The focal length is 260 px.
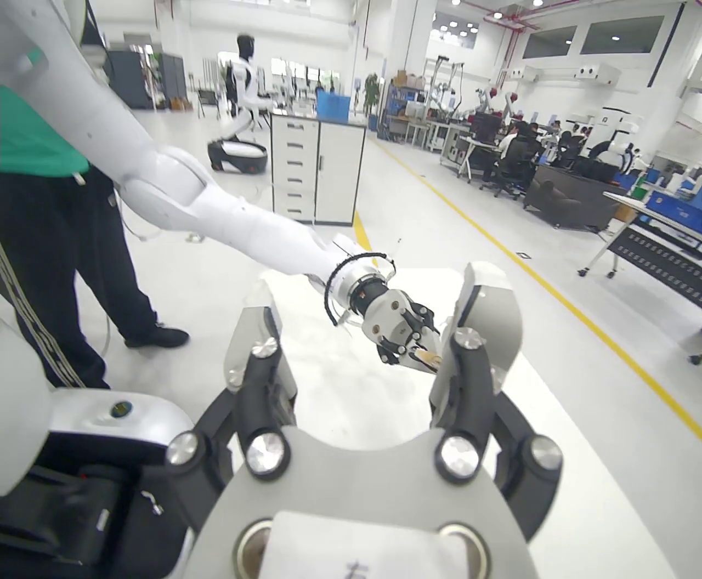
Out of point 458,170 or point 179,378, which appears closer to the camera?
point 179,378

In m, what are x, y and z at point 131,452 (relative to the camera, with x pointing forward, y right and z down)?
(0.587, -0.550, 0.433)

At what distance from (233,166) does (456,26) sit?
20.794 ft

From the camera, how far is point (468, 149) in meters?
5.289

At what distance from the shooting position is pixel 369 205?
322.7 centimetres

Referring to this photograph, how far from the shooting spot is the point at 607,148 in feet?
10.620

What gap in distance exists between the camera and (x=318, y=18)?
5.529 m

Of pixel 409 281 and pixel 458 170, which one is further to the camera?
pixel 458 170

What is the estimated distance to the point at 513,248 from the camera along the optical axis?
9.283 ft

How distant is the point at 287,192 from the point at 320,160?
443 mm

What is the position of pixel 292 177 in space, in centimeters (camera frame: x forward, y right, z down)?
(245.3, -58.4, -94.1)

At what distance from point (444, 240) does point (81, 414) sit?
2.805 meters

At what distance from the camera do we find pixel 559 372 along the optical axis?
1.447 meters

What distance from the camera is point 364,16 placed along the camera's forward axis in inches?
222.97

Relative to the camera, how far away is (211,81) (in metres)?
5.960

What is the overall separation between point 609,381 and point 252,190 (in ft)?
12.190

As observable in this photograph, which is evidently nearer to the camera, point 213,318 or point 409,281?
point 409,281
